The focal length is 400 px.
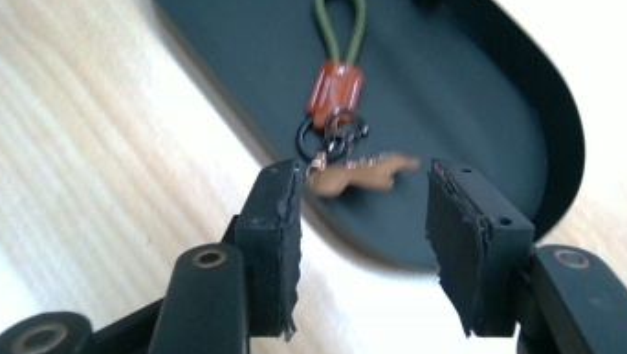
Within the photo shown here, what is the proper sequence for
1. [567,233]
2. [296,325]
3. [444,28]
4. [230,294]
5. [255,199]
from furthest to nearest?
[444,28]
[567,233]
[296,325]
[255,199]
[230,294]

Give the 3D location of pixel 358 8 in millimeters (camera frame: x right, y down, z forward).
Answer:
(28, -104, 242)

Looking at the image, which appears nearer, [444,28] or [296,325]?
[296,325]

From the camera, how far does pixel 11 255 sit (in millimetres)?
196

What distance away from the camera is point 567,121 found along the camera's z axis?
21.4 centimetres

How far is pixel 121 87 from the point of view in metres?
0.22

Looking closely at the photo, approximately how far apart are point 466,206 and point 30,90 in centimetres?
23.8

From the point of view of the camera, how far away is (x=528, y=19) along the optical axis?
257 millimetres

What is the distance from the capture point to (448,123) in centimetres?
22.8

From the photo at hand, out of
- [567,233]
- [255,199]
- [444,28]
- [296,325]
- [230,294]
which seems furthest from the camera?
[444,28]

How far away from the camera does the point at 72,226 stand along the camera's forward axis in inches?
7.92

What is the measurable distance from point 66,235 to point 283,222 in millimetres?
170

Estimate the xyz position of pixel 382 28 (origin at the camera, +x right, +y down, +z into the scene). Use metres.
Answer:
(0.043, -0.093, 0.245)

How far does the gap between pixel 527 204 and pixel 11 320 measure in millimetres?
262

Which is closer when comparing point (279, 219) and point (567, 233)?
point (279, 219)

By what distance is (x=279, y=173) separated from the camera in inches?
3.70

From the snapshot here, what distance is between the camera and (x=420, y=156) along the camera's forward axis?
8.70 inches

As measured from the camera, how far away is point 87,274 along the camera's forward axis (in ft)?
0.64

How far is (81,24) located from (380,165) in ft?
0.62

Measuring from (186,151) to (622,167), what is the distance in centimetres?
25.5

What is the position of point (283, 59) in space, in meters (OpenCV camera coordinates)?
(-0.018, -0.069, 0.235)

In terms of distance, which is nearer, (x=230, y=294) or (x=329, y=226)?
(x=230, y=294)

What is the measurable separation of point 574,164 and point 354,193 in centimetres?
12.1
